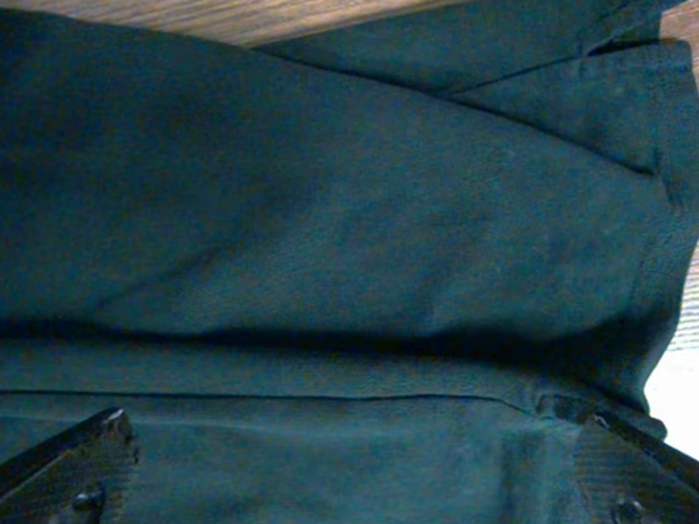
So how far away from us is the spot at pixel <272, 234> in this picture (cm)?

20.7 centimetres

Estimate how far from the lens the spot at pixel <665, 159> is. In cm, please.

19.4 centimetres

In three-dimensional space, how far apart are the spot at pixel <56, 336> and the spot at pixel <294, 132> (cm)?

14.2 centimetres

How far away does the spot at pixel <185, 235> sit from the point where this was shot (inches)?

8.2 inches

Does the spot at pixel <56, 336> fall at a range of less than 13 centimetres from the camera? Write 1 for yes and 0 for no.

0

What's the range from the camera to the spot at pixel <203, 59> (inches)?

7.9 inches

